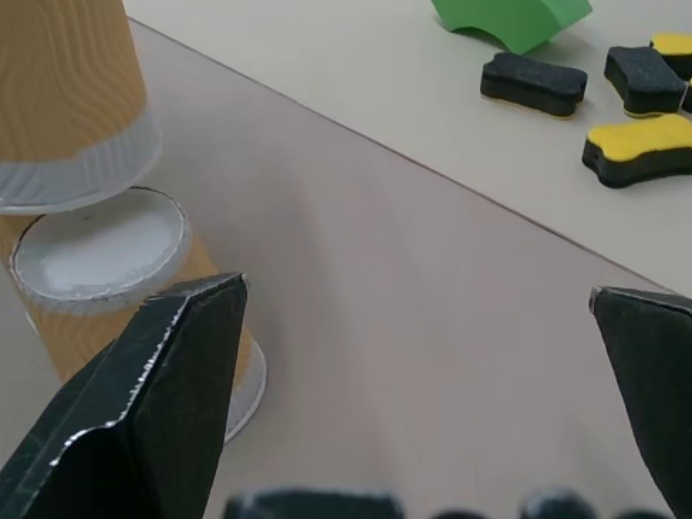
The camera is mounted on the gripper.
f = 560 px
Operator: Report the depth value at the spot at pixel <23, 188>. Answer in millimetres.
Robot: Looks like 163 millimetres.
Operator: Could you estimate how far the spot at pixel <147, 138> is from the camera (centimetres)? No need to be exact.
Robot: 18 centimetres.
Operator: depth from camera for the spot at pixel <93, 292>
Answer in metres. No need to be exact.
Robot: The depth is 0.16 metres.
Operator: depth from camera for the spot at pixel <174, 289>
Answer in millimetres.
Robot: Depth: 86 millimetres.
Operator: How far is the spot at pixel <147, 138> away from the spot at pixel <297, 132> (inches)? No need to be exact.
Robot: Roughly 9 inches.
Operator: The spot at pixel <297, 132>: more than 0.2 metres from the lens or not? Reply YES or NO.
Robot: YES.
